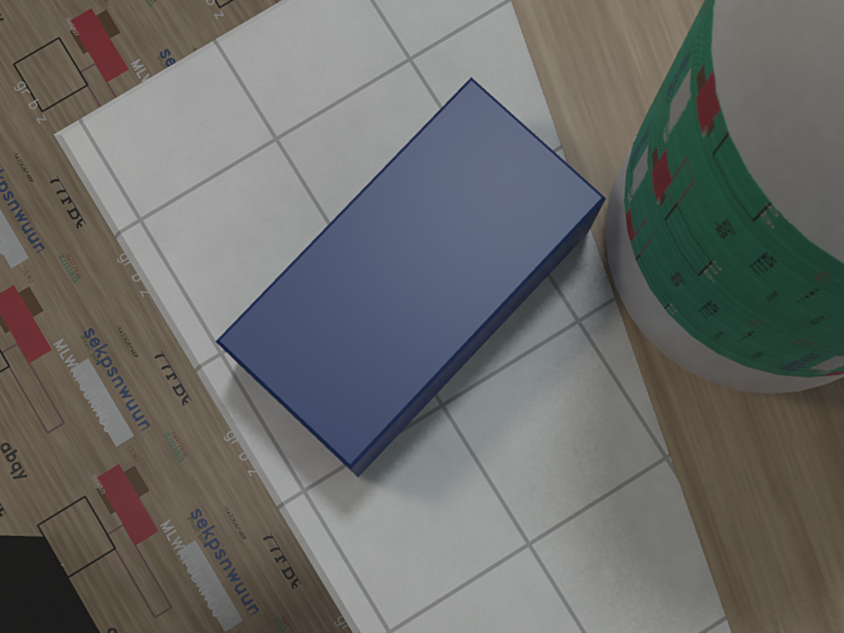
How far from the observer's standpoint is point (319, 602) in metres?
1.151

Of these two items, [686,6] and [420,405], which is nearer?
[420,405]

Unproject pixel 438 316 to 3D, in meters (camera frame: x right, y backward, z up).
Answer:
(0.004, -0.366, 0.000)

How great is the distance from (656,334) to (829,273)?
134 mm

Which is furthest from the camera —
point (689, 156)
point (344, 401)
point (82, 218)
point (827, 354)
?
point (82, 218)

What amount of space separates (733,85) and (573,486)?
177 mm

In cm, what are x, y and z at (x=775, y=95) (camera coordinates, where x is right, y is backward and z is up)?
(5.4, -22.8, 3.4)

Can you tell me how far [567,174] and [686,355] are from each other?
59 millimetres

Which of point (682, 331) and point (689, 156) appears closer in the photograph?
point (689, 156)

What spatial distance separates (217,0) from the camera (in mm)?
1225

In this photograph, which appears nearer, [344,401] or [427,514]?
[344,401]

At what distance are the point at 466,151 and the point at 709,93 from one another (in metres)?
0.116

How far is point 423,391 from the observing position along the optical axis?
364 mm

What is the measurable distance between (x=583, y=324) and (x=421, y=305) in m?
0.062

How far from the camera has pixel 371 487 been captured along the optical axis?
40.3 cm

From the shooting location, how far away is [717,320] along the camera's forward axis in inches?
13.35

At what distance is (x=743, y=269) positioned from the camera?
0.295 meters

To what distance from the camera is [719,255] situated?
0.301 meters

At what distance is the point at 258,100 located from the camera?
0.420 metres

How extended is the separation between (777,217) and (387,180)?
13.4cm

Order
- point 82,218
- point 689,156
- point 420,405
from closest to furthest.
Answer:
point 689,156, point 420,405, point 82,218

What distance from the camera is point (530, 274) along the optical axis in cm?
36.8

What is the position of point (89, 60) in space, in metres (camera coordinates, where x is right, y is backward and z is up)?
(-0.270, -1.217, 0.207)
